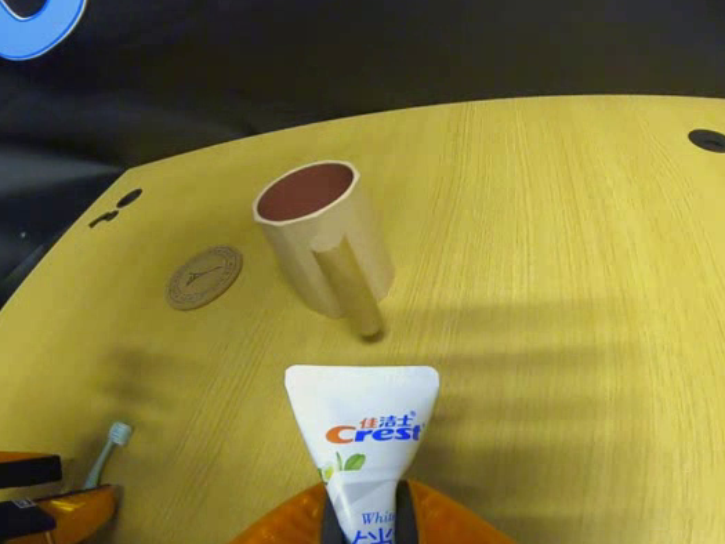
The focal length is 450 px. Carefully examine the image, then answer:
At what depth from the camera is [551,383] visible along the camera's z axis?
0.231 metres

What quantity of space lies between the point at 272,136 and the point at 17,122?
1.768 ft

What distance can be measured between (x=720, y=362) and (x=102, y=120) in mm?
891

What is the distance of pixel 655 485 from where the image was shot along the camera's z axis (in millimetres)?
163

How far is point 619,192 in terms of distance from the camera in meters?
0.333

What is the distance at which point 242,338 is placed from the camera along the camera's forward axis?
0.340 meters

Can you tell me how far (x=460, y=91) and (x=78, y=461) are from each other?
63.2cm

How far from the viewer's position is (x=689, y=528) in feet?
0.446

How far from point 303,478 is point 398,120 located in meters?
0.504

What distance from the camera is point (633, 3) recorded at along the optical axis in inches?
13.46

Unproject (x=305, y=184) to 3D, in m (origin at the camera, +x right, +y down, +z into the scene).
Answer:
(-0.042, -0.074, 0.325)

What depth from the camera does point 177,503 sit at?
237mm

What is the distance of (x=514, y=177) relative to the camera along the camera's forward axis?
0.393 m

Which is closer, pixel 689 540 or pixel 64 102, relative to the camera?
pixel 689 540

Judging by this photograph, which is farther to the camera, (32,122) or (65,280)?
(32,122)

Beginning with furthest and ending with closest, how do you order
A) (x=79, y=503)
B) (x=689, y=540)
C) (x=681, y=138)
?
(x=681, y=138) > (x=79, y=503) > (x=689, y=540)

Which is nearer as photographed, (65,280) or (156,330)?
(156,330)

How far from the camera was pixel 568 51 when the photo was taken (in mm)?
433

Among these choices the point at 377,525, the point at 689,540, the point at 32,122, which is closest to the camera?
the point at 377,525

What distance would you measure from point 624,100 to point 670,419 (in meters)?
0.463

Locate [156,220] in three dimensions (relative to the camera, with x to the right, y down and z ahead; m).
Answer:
(-0.291, -0.085, 0.581)

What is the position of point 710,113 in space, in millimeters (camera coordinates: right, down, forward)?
(422, -225, 384)

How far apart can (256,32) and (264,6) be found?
0.156ft
